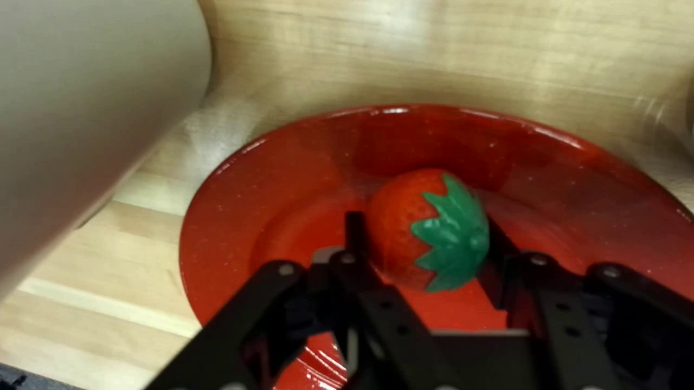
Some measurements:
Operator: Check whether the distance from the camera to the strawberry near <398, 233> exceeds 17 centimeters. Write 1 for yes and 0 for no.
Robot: 0
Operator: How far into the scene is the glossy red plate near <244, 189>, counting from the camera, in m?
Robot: 0.168 meters
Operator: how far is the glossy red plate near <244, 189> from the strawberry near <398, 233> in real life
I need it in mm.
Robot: 73 millimeters
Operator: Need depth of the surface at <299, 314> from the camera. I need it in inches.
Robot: 4.4 inches
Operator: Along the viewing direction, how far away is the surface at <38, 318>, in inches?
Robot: 14.1 inches
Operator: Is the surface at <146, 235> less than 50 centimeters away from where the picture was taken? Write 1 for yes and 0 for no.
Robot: 1
